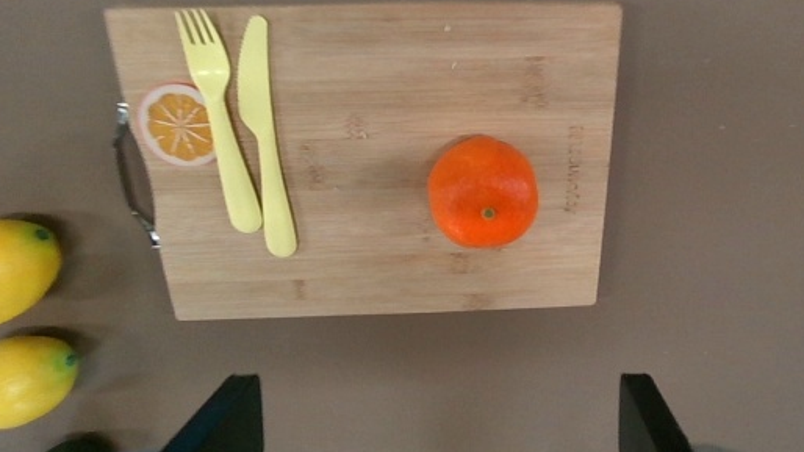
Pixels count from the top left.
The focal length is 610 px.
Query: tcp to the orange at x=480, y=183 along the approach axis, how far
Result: 21.9 centimetres
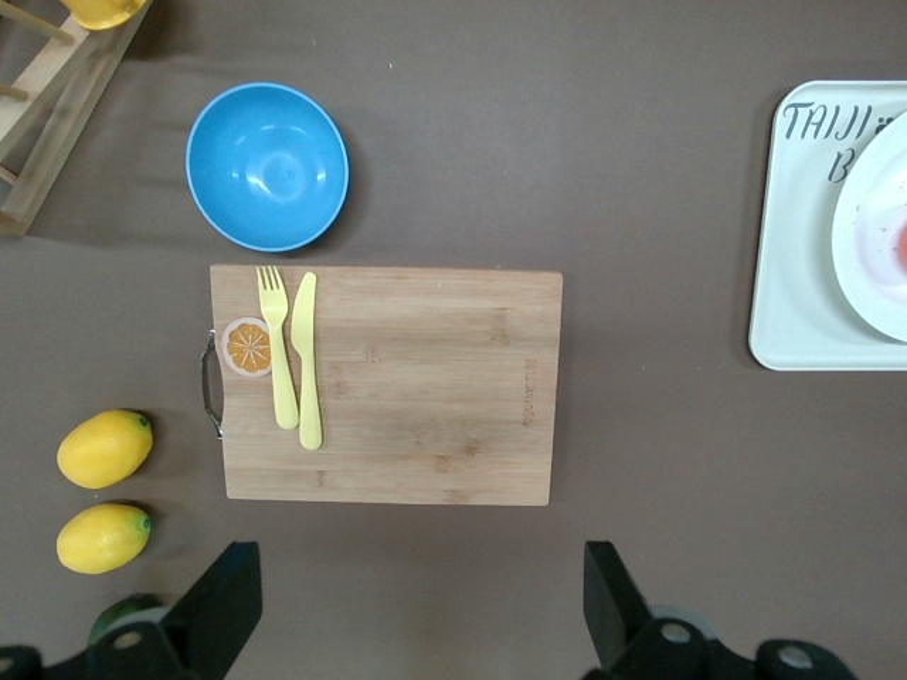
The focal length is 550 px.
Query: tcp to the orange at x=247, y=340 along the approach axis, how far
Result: 35.9 centimetres
